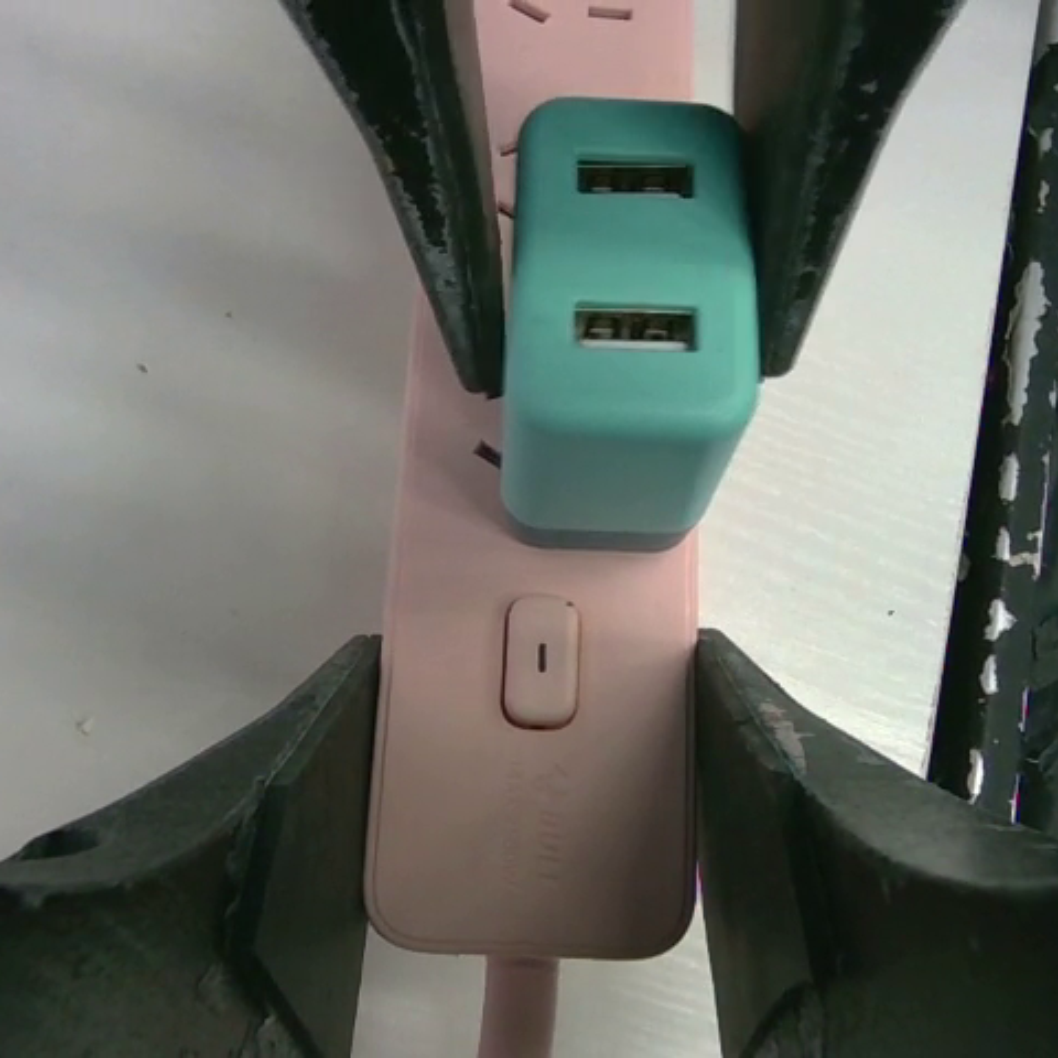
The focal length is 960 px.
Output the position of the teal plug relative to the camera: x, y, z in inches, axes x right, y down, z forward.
(0.3, -0.6, 3.7)
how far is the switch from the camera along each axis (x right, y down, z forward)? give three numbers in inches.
(0.0, 0.5, 5.1)
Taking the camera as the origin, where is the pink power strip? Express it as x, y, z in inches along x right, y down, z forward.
(-0.1, 1.6, 4.8)
